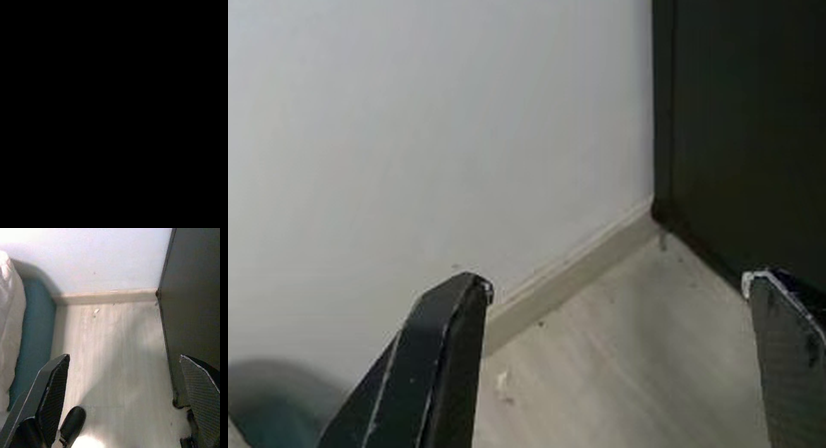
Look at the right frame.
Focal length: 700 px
Q1. If I'm looking through this camera, how far away is the pale wood floor at <596, 378>?
A1. about 84.5 cm

Q2. What is the distance between the camera and pixel <481, 297>?
A2. about 10.8 cm

Q3. Compute the depth of pixel <548, 274> in camera coordinates.
A3. about 84.7 cm

Q4. What's the range from the camera to pixel <666, 189>?
A4. about 82.8 cm

Q5. What's the extra depth of pixel <613, 402> beyond pixel <670, 47>?
A5. about 17.4 cm

Q6. What's the z-distance of pixel <600, 117> from the camera?
A6. about 70.7 cm

Q7. How much distance separates the camera from pixel <411, 16>?
A7. about 49.6 cm

